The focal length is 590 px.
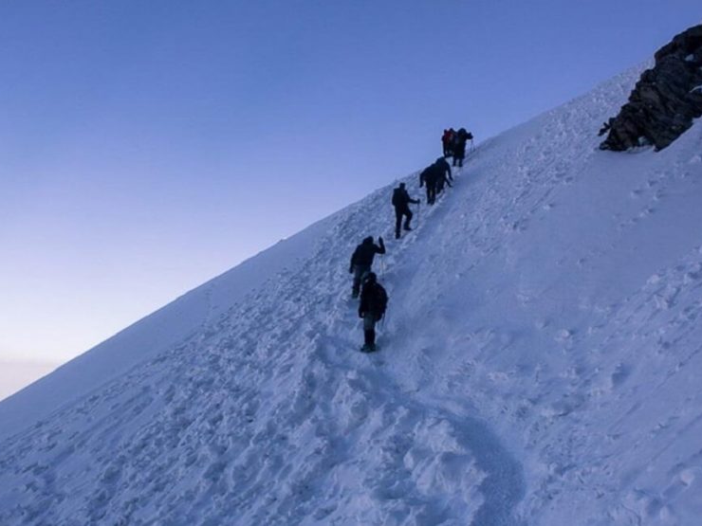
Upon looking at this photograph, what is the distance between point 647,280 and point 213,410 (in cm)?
820

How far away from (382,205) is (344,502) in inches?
685

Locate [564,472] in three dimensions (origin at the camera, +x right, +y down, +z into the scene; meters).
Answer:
(2.32, 2.28, 6.46)

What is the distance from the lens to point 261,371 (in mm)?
12738

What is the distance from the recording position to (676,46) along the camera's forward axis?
55.7ft

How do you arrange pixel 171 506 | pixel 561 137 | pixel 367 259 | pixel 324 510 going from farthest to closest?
pixel 561 137, pixel 367 259, pixel 171 506, pixel 324 510

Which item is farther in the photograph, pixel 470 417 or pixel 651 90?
pixel 651 90

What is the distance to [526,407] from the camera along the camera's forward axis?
318 inches

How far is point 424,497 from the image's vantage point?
703 centimetres

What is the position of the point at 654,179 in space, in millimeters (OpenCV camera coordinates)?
(6509, -1794, 12834)

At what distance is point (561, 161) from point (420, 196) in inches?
233

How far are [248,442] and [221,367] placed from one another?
163 inches

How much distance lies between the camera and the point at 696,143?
12.9 meters

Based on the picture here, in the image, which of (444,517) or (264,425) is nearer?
(444,517)

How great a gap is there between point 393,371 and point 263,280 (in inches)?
468

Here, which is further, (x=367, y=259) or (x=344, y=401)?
(x=367, y=259)

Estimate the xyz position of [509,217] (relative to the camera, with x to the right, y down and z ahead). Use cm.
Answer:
(413, -118, 1545)

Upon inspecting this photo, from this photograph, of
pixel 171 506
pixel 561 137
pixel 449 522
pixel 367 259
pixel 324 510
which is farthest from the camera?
pixel 561 137

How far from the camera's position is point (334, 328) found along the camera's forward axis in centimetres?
1346

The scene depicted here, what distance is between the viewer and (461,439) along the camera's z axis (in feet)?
25.4

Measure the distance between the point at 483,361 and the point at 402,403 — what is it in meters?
1.51

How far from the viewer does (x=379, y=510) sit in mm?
6924

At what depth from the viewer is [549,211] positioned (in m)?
14.4
